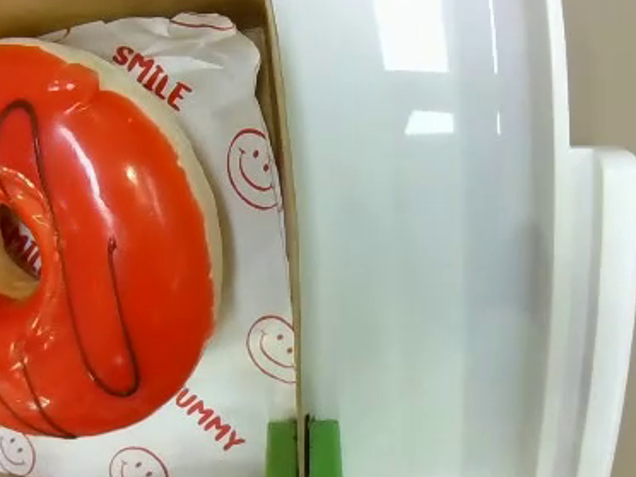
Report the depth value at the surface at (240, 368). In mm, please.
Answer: About 147 mm from the camera.
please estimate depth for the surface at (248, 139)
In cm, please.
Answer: It's 12.9 cm away.
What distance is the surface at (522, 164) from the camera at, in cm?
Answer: It's 13.3 cm away.
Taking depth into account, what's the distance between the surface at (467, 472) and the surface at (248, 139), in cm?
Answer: The distance is about 10.4 cm.
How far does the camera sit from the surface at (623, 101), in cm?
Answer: The camera is 13.6 cm from the surface at (623, 101).
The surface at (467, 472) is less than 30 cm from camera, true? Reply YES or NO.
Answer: YES.
